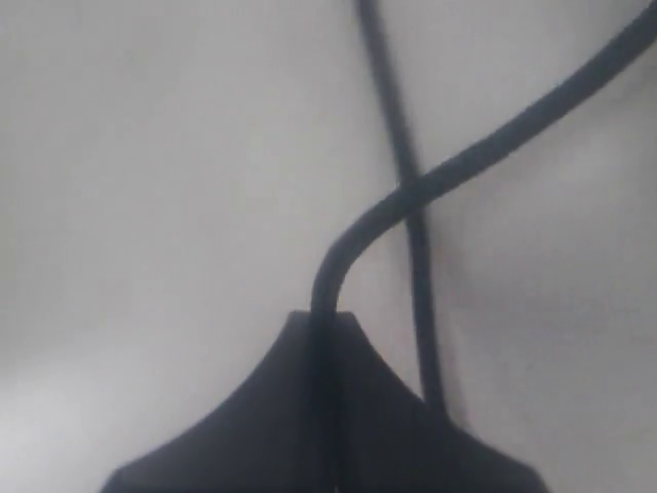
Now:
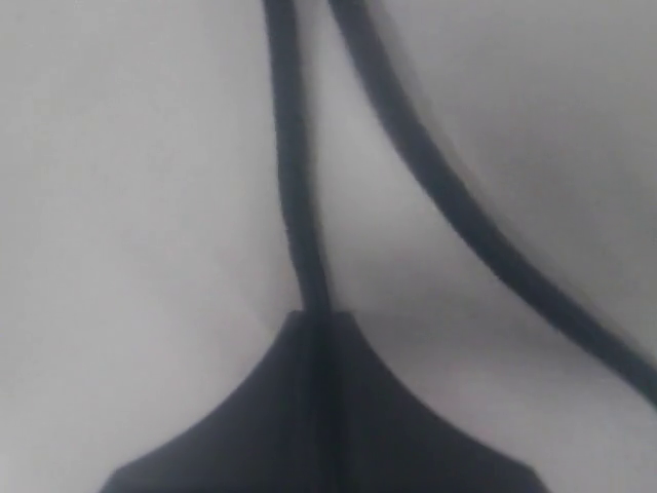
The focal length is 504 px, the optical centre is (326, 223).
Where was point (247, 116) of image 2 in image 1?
out of view
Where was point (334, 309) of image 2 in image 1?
moved
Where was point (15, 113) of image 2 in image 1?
[474, 304]
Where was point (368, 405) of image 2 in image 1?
on the gripper
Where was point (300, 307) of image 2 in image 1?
moved
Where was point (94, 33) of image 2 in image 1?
[575, 281]
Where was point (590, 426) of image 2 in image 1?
out of view
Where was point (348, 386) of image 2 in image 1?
on the gripper
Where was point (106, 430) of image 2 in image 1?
out of view
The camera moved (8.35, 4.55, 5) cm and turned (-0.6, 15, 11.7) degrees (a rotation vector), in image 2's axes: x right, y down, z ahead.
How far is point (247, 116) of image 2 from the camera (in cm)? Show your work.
Same point in image 1: out of view, so can't triangulate
Depth by eye ≈ 10.5 cm
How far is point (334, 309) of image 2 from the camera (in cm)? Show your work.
Same point in image 1: it moved, so can't triangulate
Depth by eye ≈ 11.4 cm
